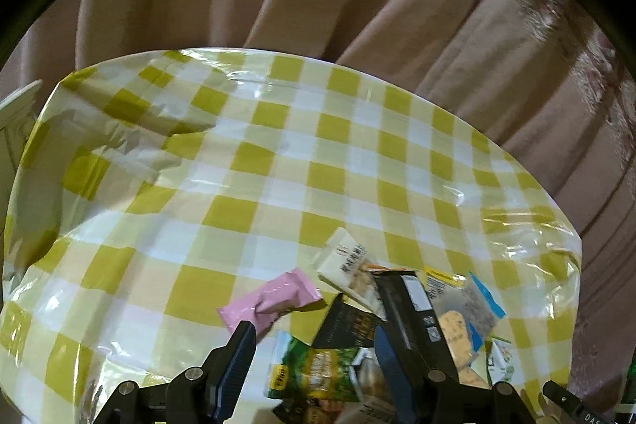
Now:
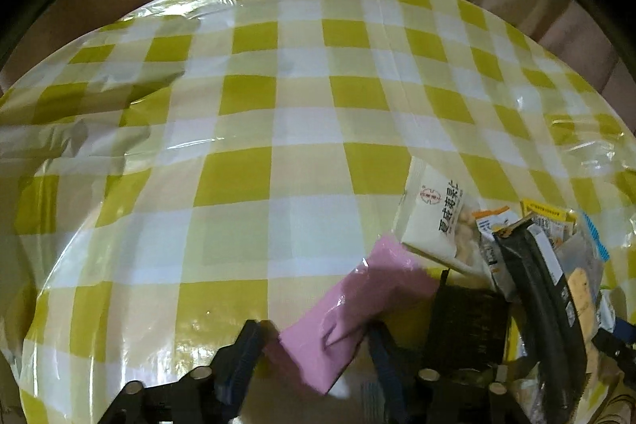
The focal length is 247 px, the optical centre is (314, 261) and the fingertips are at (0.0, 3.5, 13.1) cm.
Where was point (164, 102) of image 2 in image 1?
[196, 144]
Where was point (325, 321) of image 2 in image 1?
[258, 298]
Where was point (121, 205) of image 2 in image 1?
[150, 205]
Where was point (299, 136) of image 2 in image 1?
[277, 199]
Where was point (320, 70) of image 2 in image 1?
[305, 154]
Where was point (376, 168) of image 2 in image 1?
[318, 230]
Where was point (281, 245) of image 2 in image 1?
[248, 259]
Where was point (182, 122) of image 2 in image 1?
[204, 164]
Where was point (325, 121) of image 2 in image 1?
[296, 193]
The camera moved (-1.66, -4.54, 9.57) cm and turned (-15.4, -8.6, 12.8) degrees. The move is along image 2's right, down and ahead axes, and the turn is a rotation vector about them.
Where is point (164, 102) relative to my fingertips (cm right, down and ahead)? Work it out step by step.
Match in image 1: (196, 144)
Lens distortion: too large to triangulate
Depth ≈ 18.2 cm
Right of the camera ≈ -15.8 cm
Down from the camera ≈ -16.6 cm
Offset = (right, down, depth) - fingertips = (-15.8, -16.6, 18.2) - (0.0, 3.5, 13.1) = (-15.8, -20.1, 5.1) cm
Between the fingers? no
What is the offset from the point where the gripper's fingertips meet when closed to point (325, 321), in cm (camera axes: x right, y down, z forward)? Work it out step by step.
Match in image 1: (258, 298)
Lens distortion: small
Corrected for the turn = (258, 298) rotated by (15.4, 8.6, -12.8) degrees = (298, 239)
Disparity in y = 239 - 321 = -82 px
Pixels from centre = 239 - 261 = -22 px
Depth = (focal length * move down - pixels from centre * move ahead) / disparity = (247 * (-4.54) - (-22) * 9.57) / (-82) = (-1121.38 - (-210.54)) / (-82) = -910.84 / (-82) = 11.1 cm
Right of the camera = (x - centre x) * depth / focal length = (325 - 314) * 11.1 / 247 = 0.5 cm
Down from the camera = (y - centre y) * depth / focal length = (321 - 261) * 11.1 / 247 = 2.7 cm
Offset = (right, down, depth) - fingertips = (0.5, 2.7, 11.1) - (0.0, 3.5, 13.1) = (0.5, -0.8, -2.0) cm
Between the fingers? maybe
